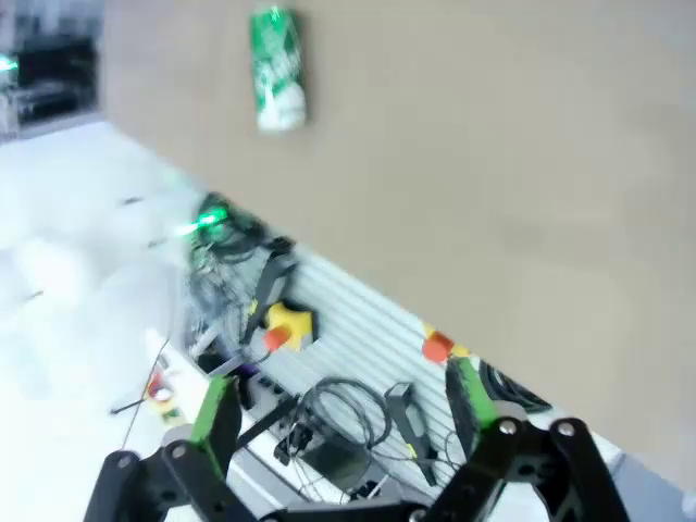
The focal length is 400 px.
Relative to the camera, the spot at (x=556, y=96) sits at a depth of 25 centimetres.
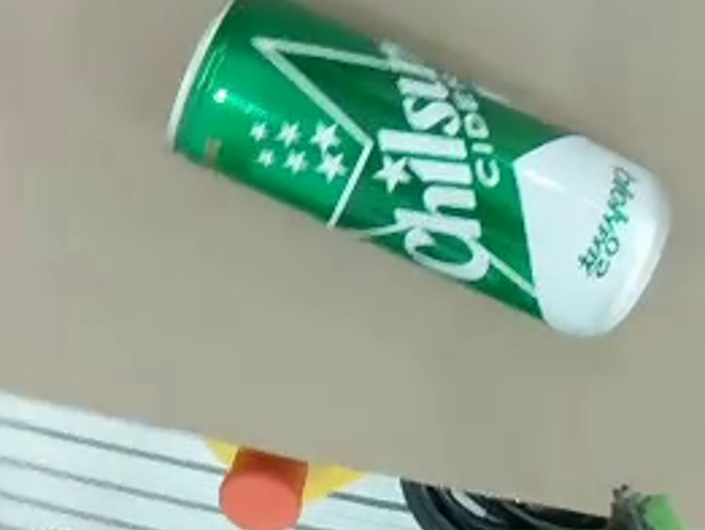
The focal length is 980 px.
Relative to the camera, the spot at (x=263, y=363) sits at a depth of 35 centimetres.
